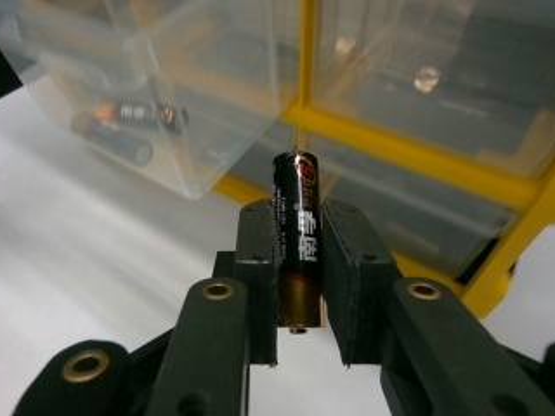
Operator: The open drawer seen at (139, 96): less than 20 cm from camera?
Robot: yes
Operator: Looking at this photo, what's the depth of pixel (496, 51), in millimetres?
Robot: 143 mm
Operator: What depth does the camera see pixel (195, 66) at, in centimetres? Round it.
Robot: 13 cm
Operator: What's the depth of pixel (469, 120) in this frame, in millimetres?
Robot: 166 mm
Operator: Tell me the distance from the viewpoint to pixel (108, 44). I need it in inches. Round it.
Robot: 4 in
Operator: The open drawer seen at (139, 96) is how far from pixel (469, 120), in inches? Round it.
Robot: 5 in
